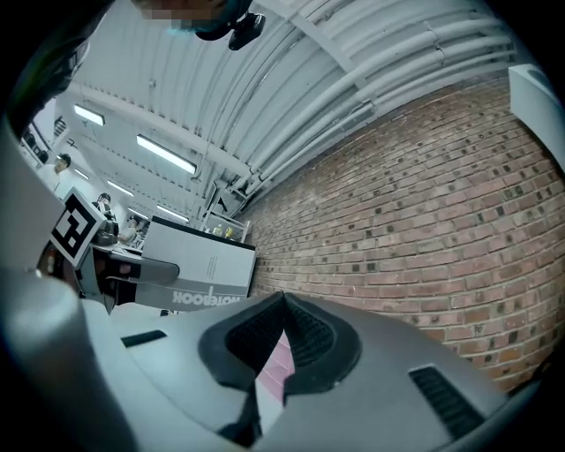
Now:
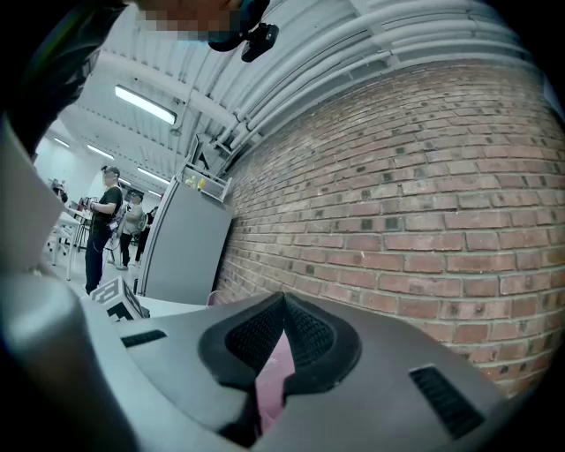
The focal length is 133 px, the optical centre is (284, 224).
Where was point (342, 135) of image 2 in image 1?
[338, 195]
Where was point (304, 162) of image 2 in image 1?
[311, 216]
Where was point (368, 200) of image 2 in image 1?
[356, 251]
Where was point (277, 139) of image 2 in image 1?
[286, 189]
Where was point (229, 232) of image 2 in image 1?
[254, 270]
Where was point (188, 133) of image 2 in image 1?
[205, 179]
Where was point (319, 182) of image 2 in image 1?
[323, 235]
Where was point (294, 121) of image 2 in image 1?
[299, 172]
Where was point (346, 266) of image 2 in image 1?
[344, 296]
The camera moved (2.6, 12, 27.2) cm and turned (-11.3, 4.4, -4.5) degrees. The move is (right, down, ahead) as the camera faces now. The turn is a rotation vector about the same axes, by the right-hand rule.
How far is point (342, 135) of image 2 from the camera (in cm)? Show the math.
In image 1: (338, 195)
Lens distortion: too large to triangulate
Estimated depth ≈ 61.1 cm
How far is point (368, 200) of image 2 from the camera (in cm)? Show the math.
In image 1: (356, 251)
Lens distortion: too large to triangulate
Estimated depth ≈ 42.1 cm
